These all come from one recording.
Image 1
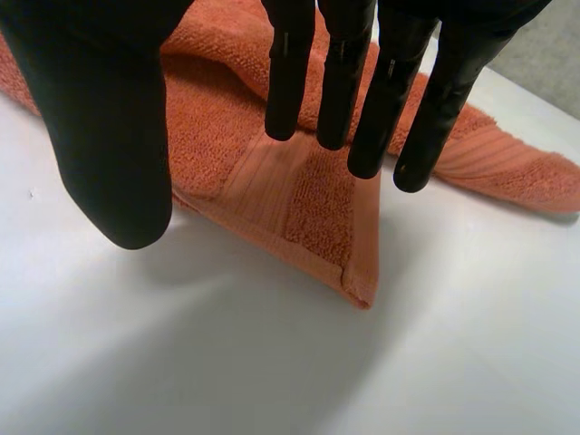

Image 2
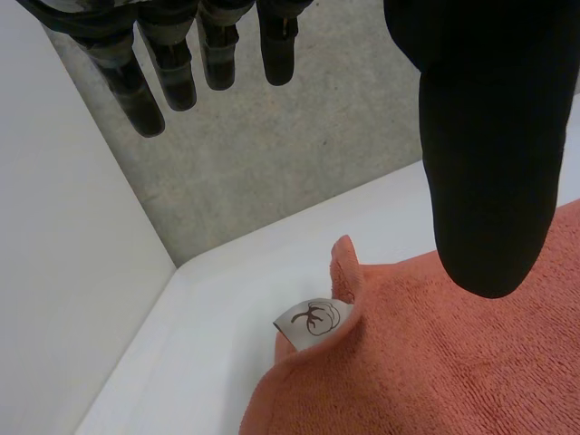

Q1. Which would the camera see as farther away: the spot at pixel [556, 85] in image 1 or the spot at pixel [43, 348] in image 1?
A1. The spot at pixel [556, 85] in image 1

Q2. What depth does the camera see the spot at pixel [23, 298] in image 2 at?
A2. 329 millimeters

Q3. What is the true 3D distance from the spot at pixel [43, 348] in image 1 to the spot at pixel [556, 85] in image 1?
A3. 663 millimeters

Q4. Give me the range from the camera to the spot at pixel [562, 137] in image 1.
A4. 458 millimeters

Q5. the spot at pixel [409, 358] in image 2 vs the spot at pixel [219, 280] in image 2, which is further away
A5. The spot at pixel [219, 280] in image 2

